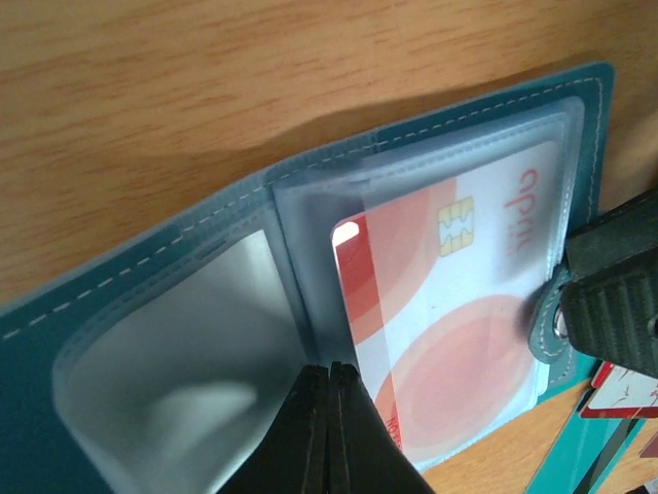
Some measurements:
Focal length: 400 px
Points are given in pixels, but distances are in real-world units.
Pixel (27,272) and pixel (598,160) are 0.13 m apart.
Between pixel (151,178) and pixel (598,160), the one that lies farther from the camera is pixel (598,160).
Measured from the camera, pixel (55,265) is 0.07 m away.
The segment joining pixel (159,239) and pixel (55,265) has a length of 0.02 m.
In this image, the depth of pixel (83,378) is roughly 0.08 m.
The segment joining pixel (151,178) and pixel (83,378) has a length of 0.04 m.
